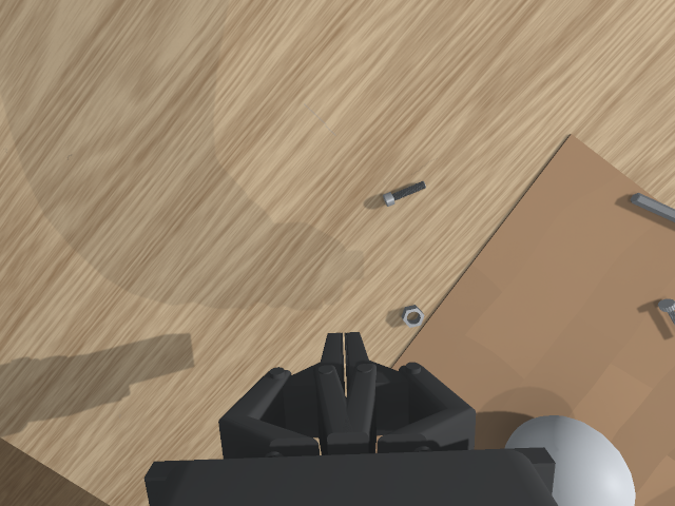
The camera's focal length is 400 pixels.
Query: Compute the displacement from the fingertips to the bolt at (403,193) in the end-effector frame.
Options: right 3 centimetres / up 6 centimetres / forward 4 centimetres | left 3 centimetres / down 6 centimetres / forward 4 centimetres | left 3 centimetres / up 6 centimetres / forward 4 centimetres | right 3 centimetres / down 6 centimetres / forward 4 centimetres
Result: right 3 centimetres / up 6 centimetres / forward 4 centimetres
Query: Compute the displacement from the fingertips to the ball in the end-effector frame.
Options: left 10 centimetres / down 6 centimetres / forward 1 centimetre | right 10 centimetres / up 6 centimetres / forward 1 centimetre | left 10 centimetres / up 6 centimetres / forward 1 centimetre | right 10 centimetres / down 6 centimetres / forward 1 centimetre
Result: right 10 centimetres / down 6 centimetres / forward 1 centimetre
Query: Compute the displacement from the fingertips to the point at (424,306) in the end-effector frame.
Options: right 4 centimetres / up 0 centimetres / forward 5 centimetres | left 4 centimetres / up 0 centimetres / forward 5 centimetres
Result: right 4 centimetres / up 0 centimetres / forward 5 centimetres
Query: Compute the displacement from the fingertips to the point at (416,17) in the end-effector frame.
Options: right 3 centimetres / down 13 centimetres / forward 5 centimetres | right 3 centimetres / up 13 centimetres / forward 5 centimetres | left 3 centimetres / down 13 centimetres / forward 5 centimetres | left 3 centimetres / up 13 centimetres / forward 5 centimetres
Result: right 3 centimetres / up 13 centimetres / forward 5 centimetres
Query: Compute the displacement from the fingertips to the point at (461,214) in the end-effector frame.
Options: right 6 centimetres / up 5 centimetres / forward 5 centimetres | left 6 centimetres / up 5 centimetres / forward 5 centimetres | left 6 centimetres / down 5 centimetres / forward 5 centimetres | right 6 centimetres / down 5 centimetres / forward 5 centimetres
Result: right 6 centimetres / up 5 centimetres / forward 5 centimetres
